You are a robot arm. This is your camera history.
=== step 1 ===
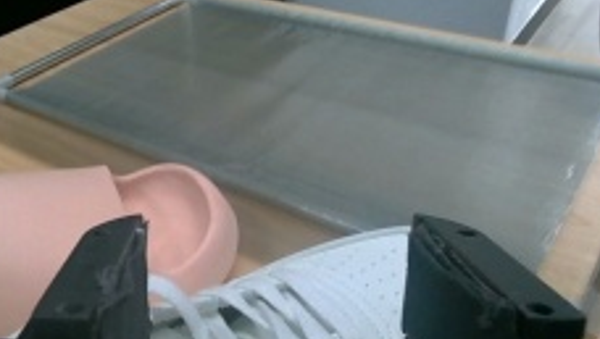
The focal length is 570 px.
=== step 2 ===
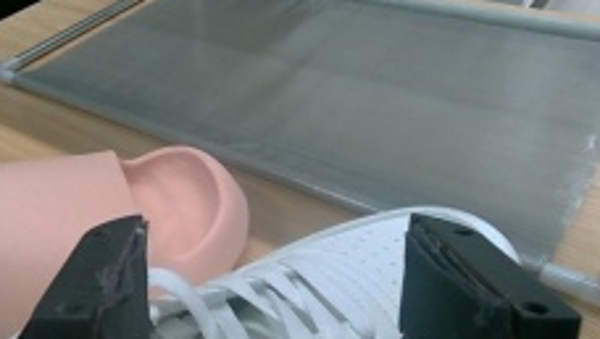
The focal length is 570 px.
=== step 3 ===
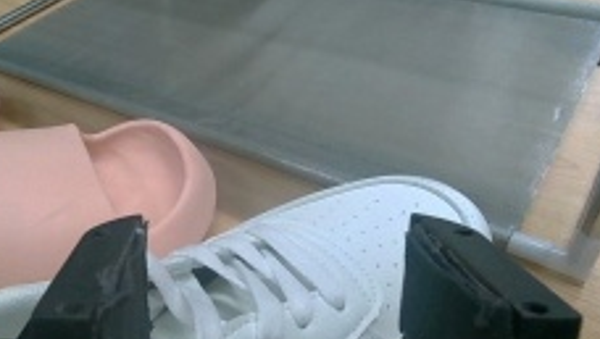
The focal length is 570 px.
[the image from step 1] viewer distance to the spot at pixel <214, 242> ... 274 mm
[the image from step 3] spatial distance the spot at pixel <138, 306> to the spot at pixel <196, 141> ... 276 mm
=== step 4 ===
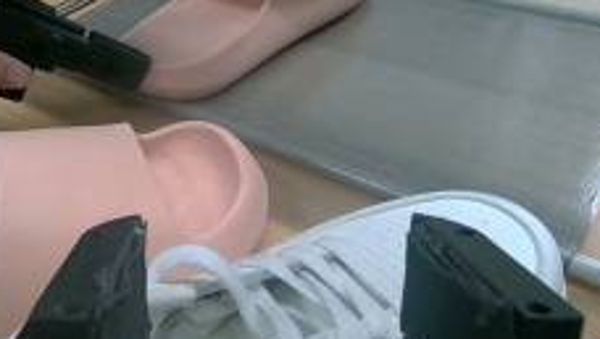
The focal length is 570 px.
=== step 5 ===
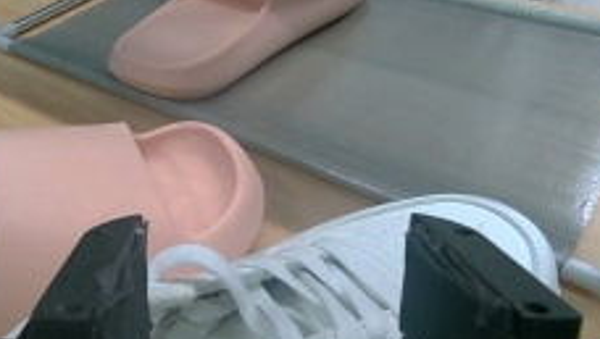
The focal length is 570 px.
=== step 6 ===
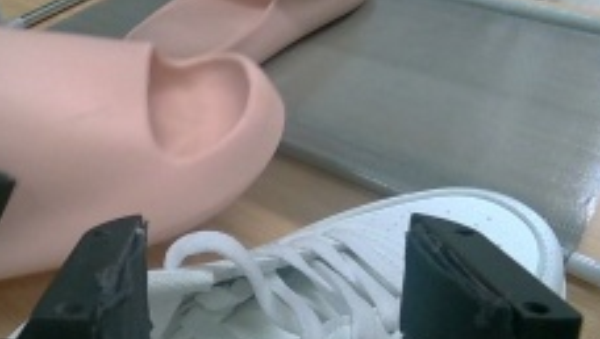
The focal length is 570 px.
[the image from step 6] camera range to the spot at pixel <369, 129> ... 367 mm
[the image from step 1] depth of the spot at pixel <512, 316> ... 72 mm
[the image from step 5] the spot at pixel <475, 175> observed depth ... 334 mm
